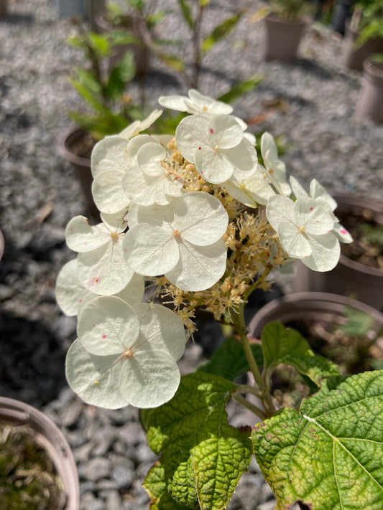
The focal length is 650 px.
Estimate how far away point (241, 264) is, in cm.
26.5
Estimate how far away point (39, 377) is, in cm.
44.1
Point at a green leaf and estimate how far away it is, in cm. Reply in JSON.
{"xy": [293, 352], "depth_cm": 31.0}
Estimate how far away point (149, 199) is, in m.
0.249
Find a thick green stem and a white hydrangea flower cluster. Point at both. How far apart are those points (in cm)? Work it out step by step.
Thick green stem: at (252, 363), depth ~ 28.6 cm
White hydrangea flower cluster: at (177, 244), depth ~ 24.8 cm
Offset in the image plane ~ 6.1 cm
Depth offset = 28.6 - 24.8 = 3.8 cm
Distance = sqrt(offset in the image plane**2 + depth offset**2) = sqrt(6.1**2 + 3.8**2) = 7.2 cm
